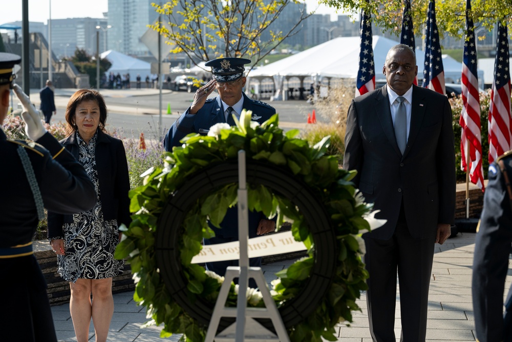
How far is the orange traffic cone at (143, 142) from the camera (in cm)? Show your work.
Opposite edges: (142, 132), (142, 149)
Real size ≈ 23.5 cm
Size in pixels = 149 − 132 = 17 px
Focal length ≈ 650 px
Distance from the camera = focal length × real size / size in pixels = 650 × 23.5 / 17 = 898.5 cm
